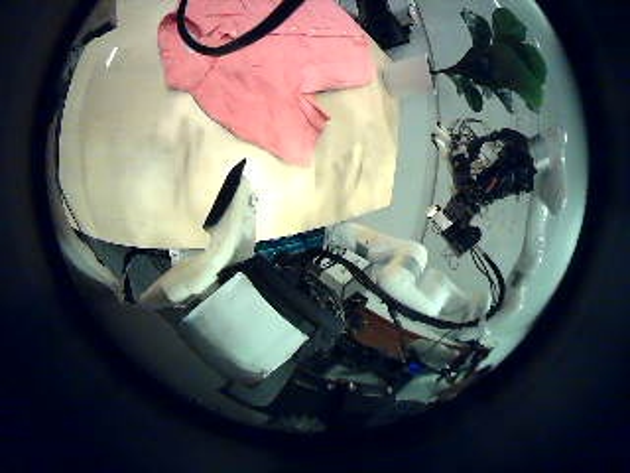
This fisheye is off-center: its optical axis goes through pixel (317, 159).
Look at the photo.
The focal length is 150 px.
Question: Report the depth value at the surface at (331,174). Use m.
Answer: It's about 0.426 m away.

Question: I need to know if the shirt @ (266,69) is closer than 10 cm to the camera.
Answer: No.

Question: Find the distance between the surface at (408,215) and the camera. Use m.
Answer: I'd estimate 1.008 m.

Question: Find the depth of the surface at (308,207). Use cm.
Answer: 38.3 cm from the camera.

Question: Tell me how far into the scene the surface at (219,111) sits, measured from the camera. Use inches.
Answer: 8.9 in or so.

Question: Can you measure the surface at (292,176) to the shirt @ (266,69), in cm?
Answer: 23.9 cm

